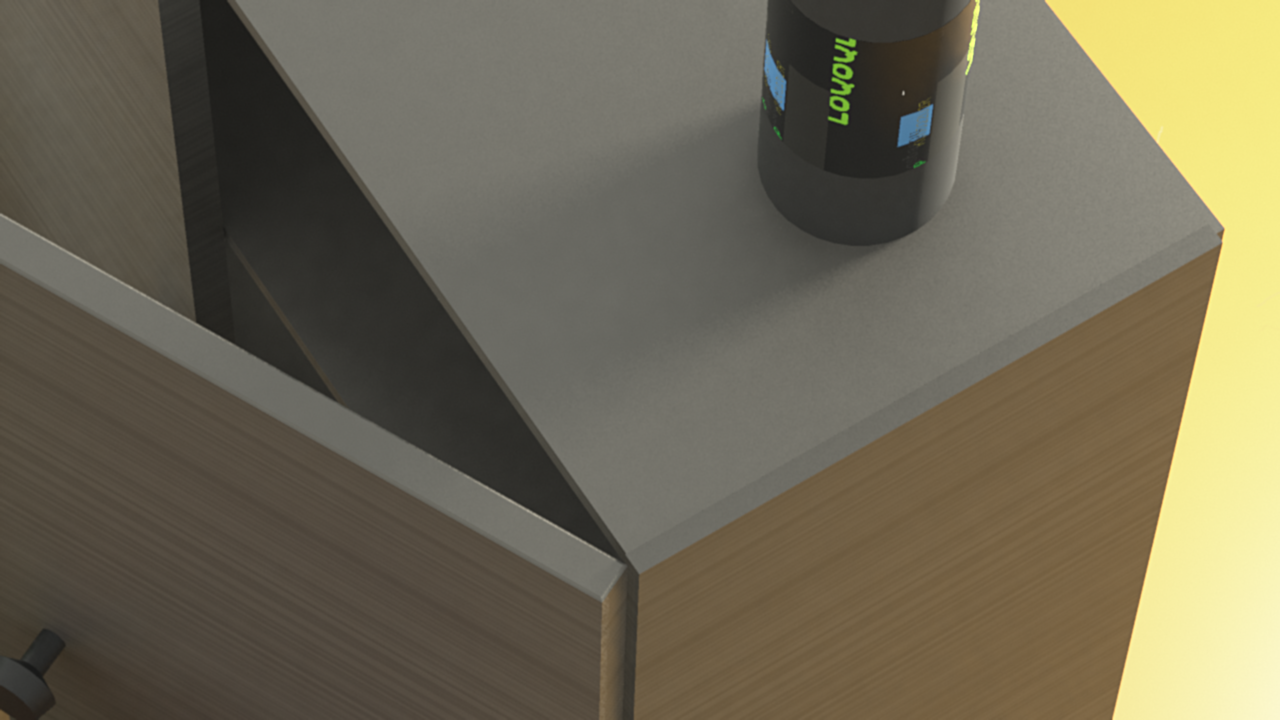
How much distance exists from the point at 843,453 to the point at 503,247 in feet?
0.396

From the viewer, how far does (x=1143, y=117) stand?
2222 millimetres

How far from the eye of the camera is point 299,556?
63.72 inches

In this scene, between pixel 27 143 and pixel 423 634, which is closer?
pixel 423 634

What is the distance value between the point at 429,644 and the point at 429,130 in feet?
0.519

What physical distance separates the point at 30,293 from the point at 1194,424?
0.712 meters

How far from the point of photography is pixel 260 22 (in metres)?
1.606

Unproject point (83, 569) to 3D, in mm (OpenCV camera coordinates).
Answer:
(-182, 69, 1734)

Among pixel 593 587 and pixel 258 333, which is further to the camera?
pixel 258 333

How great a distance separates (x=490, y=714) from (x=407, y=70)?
0.202 meters

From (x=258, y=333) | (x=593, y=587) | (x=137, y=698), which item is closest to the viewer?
(x=593, y=587)

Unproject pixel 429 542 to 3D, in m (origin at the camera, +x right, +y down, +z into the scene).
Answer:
(-0.062, 0.054, 1.552)

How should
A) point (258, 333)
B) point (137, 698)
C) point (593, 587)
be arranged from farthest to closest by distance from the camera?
1. point (258, 333)
2. point (137, 698)
3. point (593, 587)

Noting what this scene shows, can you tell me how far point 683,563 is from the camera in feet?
5.027

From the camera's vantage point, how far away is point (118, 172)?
1.806 meters

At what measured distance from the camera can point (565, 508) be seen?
1727 millimetres

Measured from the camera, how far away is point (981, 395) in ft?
5.122

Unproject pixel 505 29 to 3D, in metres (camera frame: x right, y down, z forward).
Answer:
(-0.041, -0.100, 1.606)

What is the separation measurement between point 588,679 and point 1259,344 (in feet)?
2.195

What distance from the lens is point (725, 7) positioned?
5.286ft

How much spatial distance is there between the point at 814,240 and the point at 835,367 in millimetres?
43

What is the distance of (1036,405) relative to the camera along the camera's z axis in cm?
159.3
